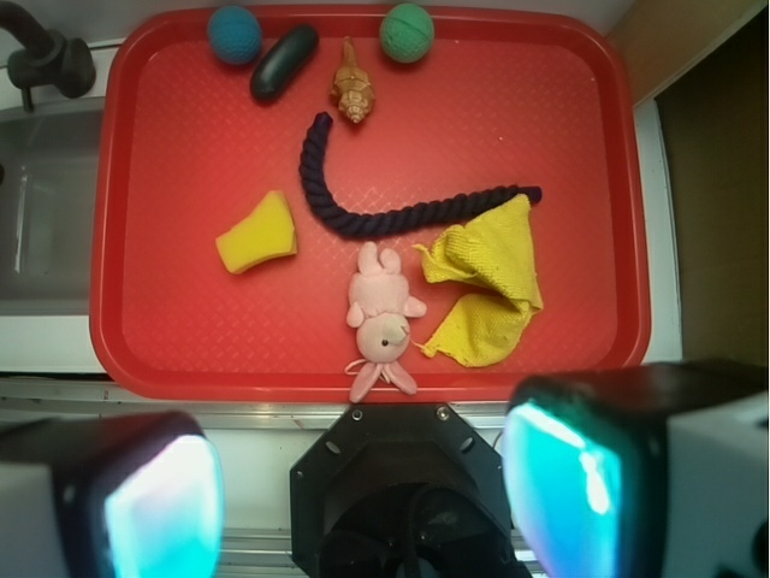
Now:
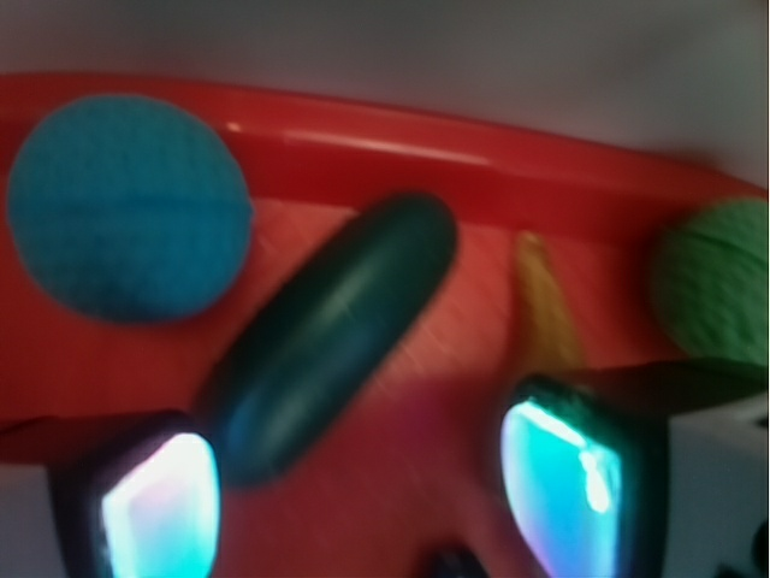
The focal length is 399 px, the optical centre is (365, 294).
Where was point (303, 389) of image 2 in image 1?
[277, 65]
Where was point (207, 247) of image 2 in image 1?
[253, 35]
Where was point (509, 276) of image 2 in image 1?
[341, 49]
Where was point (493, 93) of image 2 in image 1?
out of view
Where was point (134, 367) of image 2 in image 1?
[235, 83]
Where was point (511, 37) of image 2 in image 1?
out of view
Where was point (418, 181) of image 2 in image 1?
[308, 23]
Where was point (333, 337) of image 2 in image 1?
[283, 53]
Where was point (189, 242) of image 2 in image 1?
[249, 33]
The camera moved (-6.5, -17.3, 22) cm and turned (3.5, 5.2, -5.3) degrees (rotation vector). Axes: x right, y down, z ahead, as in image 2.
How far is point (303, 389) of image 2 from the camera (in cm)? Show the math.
Match in image 1: (277, 65)
Lens distortion: small
Without the rotation = (277, 65) rotated by (-3.5, -5.2, 5.3) degrees = (262, 83)
Shift in y = 83 - 389 = -306 px
Pixels from centre = 83 - 294 = -211 px
Depth = (focal length * move down - pixels from centre * move ahead) / shift = (399 * (-17.3) - (-211) * 22) / (-306) = (-6902.7 - (-4642)) / (-306) = -2260.7 / (-306) = 7.4 cm
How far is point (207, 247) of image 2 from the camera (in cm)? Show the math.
Match in image 1: (253, 35)
Lens distortion: too large to triangulate
Depth ≈ 6.3 cm
